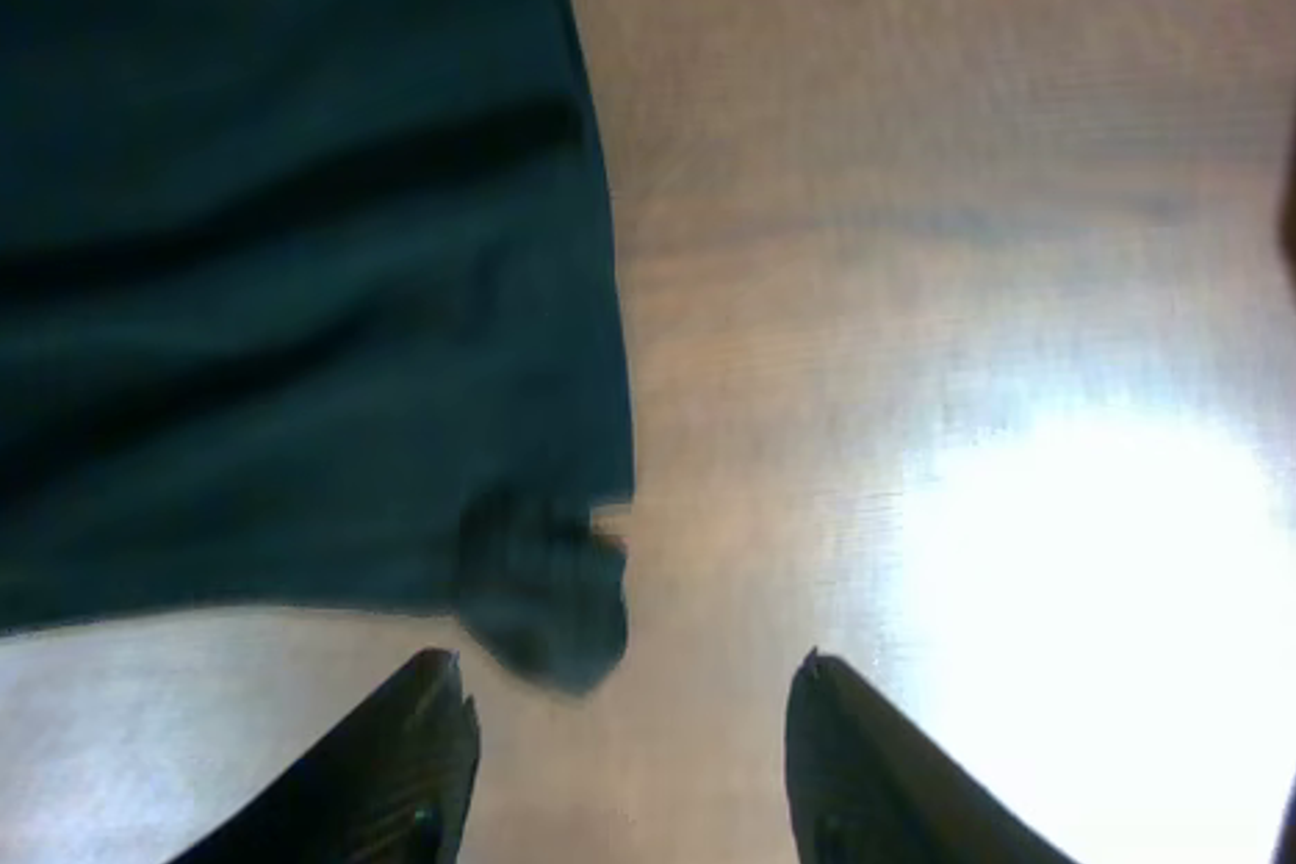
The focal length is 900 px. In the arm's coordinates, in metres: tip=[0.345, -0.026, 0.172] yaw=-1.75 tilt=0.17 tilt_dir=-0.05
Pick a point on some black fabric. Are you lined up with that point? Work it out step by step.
Black fabric: pixel (189, 347)
Spot straight below the gripper: (645, 328)
Error right in the picture ≈ -0.141 m
Error up in the picture ≈ -0.008 m
Picture right, in the arm's axes = (cos(yaw), sin(yaw)) = (cos(-1.75), sin(-1.75)) = (-0.178, -0.984)
Picture up, in the arm's axes = (-sin(yaw), cos(yaw)) = (0.984, -0.178)
Move = error right × picture right + error up × picture up = -0.141 × (-0.178, -0.984) + (-0.008) × (0.984, -0.178) = (0.017, 0.140) m
Target = tip + move = (0.345, -0.026) + (0.017, 0.140) = (0.362, 0.114) m
Length of the move = √(0.017² + 0.140²) = 0.141 m
Lined up (within 0.02 m)? 0.141 ≥ 0.02, so no
